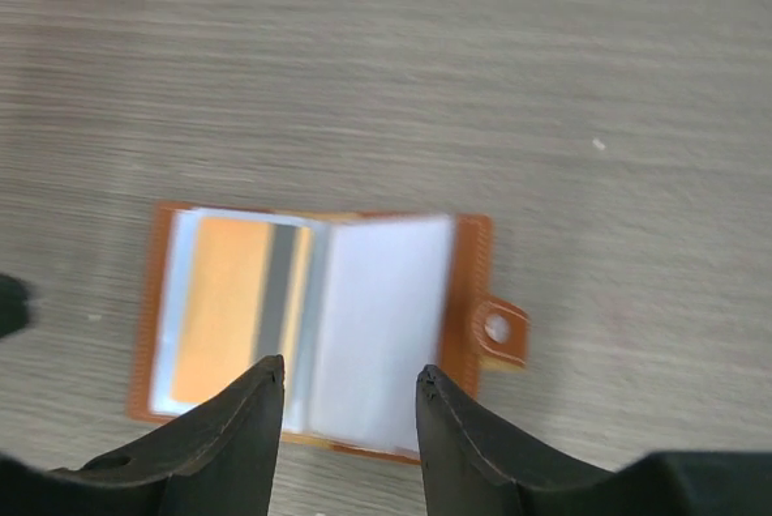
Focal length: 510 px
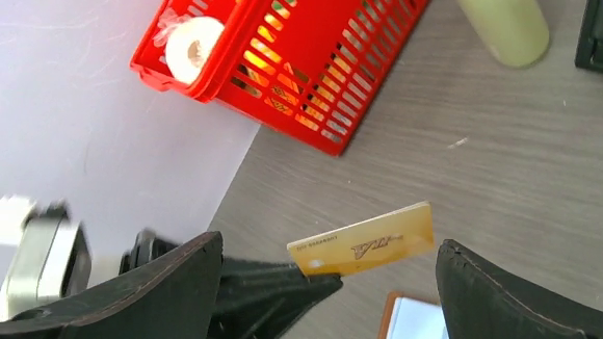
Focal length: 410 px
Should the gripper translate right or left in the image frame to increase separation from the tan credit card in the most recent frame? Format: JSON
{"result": "left"}
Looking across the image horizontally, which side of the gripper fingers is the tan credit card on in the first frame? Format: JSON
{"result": "left"}
